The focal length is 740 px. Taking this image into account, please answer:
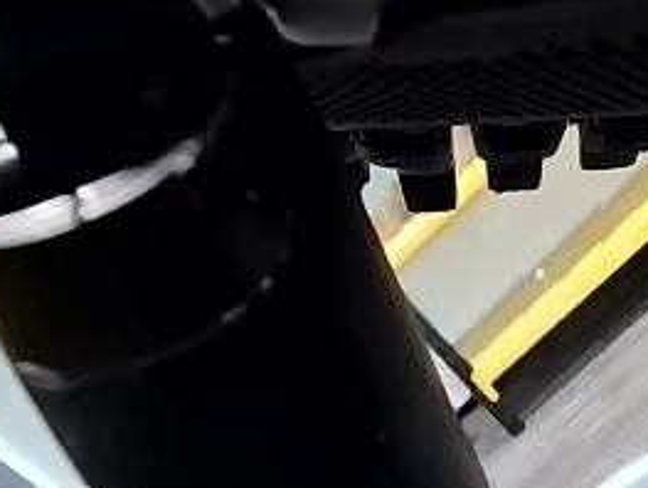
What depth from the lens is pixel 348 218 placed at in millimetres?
62

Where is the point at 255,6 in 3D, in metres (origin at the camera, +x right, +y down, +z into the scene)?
(-0.004, -0.016, 0.057)

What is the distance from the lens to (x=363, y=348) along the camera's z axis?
61 mm

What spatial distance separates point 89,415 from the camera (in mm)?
59

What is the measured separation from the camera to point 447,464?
68mm

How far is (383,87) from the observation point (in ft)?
0.23

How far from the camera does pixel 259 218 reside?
0.185ft

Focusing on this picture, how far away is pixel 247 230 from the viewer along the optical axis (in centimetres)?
5.6

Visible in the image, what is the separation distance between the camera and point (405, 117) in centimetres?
7.6

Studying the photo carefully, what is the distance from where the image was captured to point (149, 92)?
0.182 feet

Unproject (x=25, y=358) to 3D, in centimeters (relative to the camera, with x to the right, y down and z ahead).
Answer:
(-2.2, 0.9, 5.8)
